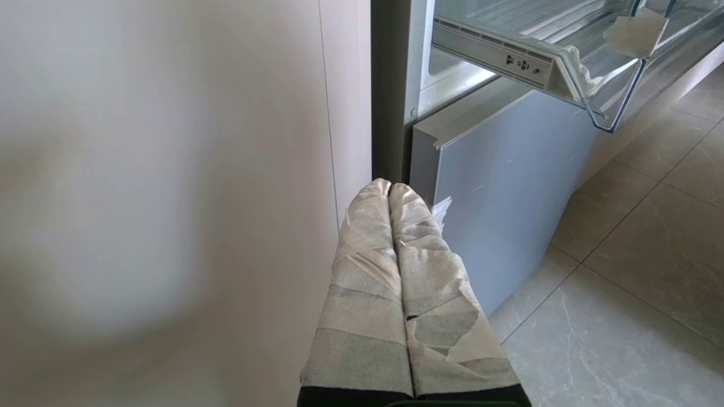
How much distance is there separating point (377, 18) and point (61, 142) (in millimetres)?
332

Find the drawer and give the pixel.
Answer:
(584,46)

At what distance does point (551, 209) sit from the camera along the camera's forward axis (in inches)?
40.38

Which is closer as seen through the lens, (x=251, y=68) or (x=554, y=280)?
(x=251, y=68)

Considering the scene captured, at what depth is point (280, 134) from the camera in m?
0.440

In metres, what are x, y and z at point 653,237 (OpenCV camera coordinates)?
(0.954, 0.113, 1.419)

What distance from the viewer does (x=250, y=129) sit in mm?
410

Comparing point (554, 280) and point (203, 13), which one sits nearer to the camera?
point (203, 13)

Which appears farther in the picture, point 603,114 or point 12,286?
point 603,114

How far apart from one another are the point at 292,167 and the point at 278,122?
62 mm

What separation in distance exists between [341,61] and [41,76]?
10.43 inches

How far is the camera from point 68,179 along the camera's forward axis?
0.315 m

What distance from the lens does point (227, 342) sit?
22.00 inches

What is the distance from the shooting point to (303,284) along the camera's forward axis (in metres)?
0.617

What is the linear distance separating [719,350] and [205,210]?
1.393m

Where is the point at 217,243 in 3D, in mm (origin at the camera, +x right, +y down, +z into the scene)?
(-156, 43, 455)

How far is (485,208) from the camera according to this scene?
28.38 inches

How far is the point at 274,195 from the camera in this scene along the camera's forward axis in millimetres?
477
